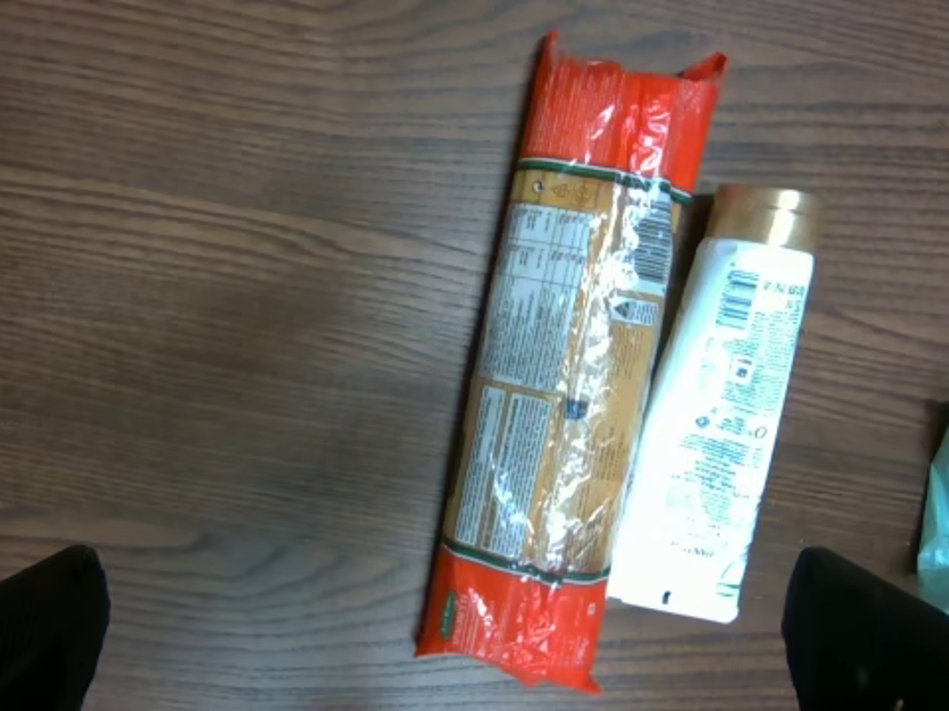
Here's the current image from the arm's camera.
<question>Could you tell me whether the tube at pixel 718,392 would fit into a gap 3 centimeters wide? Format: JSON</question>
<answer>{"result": false}</answer>
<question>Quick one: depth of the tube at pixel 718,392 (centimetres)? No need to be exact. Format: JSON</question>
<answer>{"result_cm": 30}</answer>
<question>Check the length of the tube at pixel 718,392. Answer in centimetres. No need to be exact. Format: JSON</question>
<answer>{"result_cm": 21}</answer>
